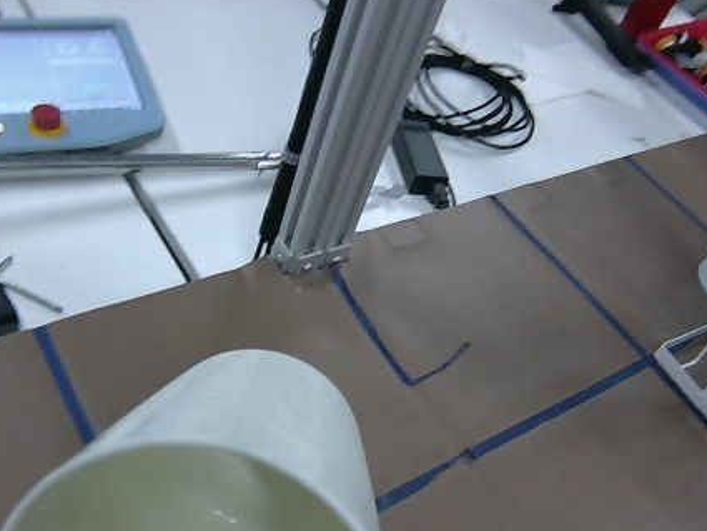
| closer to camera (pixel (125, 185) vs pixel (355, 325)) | pixel (355, 325) |
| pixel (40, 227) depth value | 73.4cm |
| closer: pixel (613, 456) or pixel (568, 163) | pixel (613, 456) |
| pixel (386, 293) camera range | 69.3cm |
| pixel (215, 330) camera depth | 61.1cm |
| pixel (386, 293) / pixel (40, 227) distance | 33.7cm |
